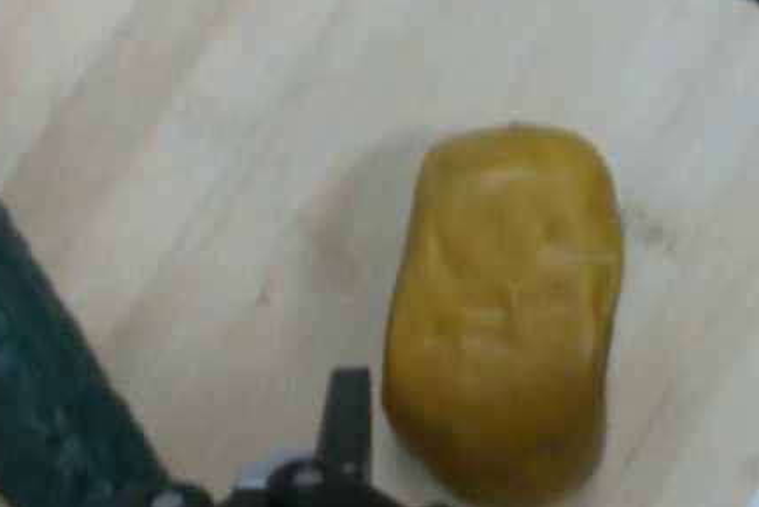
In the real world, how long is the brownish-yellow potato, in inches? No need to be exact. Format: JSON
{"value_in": 4}
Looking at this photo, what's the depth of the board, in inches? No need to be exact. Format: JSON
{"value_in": 12}
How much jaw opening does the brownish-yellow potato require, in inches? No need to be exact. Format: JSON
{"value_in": 2}
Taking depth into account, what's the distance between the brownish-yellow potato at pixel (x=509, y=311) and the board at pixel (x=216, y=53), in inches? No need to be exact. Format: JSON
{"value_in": 5}
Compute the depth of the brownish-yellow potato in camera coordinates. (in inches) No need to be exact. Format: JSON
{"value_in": 9}
